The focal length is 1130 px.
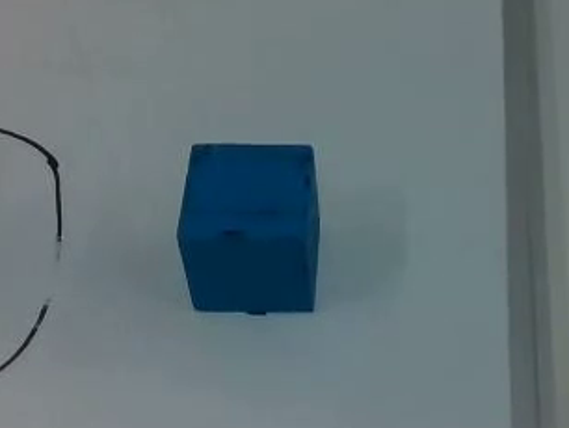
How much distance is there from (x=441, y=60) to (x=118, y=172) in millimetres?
167

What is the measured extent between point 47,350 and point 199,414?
72 millimetres

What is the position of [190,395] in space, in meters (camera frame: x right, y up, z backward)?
(-0.036, -0.071, -0.442)

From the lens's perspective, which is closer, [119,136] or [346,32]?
[119,136]

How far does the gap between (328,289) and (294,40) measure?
16.2 cm

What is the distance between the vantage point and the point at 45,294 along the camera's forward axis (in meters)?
0.483

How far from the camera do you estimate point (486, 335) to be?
0.447 metres

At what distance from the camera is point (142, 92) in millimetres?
562

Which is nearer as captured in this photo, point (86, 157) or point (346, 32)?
point (86, 157)

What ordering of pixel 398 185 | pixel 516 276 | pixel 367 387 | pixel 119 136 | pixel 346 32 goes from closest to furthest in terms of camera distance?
pixel 367 387
pixel 516 276
pixel 398 185
pixel 119 136
pixel 346 32

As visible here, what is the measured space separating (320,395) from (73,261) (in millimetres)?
129

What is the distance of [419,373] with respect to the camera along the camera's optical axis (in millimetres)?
438

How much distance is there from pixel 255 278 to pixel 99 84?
0.173 meters

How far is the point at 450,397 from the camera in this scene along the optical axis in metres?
0.429

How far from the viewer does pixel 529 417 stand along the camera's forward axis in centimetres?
42.1

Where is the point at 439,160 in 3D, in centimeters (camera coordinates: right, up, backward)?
(7.1, 2.4, -51.4)

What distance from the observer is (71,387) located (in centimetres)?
45.0

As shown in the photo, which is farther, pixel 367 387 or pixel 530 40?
pixel 530 40

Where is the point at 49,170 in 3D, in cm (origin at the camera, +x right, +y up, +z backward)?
(-10.7, 2.0, -53.2)

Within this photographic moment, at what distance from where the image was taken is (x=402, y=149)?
521 millimetres

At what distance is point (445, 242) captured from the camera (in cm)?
48.2

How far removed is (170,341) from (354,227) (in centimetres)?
9.4

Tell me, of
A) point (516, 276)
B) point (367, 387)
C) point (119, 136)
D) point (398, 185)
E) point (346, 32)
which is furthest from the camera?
point (346, 32)
